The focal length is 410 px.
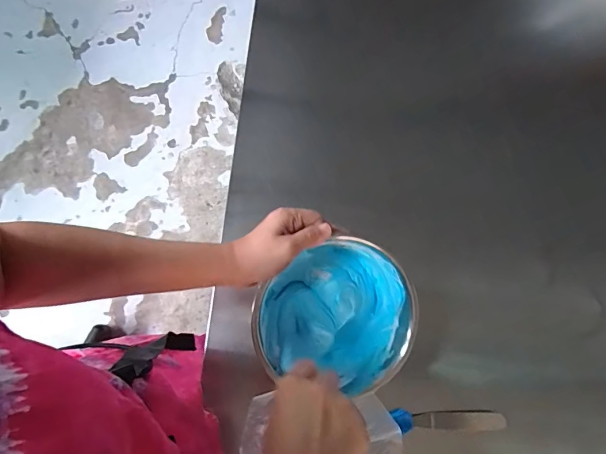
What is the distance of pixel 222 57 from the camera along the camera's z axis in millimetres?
1488

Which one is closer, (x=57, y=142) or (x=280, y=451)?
(x=280, y=451)

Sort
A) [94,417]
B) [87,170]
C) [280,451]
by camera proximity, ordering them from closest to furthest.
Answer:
[94,417], [280,451], [87,170]

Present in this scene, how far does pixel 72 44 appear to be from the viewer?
1470 millimetres

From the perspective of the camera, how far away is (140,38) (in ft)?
4.863

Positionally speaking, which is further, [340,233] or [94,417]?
[340,233]

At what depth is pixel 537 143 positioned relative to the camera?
5.621ft

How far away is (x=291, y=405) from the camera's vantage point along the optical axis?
11.39 inches

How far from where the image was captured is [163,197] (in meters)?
1.342

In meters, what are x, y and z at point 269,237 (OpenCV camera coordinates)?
(-0.031, 0.010, 0.383)

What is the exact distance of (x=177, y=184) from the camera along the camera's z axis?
4.412 feet

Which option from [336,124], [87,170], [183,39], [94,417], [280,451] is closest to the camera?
[94,417]

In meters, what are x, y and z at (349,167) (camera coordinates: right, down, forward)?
(0.193, -0.245, 1.699)

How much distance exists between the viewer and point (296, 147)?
67.66 inches

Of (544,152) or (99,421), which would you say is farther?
(544,152)

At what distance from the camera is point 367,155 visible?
5.469 ft

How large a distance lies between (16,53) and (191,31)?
60.0 cm

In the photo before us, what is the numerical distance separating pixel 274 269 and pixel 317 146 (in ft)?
4.458

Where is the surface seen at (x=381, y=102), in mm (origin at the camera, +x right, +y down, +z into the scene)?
(302, -476, 1569)

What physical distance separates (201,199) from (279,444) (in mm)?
1153

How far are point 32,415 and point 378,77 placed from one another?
59.26 inches

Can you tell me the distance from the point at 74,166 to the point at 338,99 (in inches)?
37.98

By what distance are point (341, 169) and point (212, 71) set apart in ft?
2.067
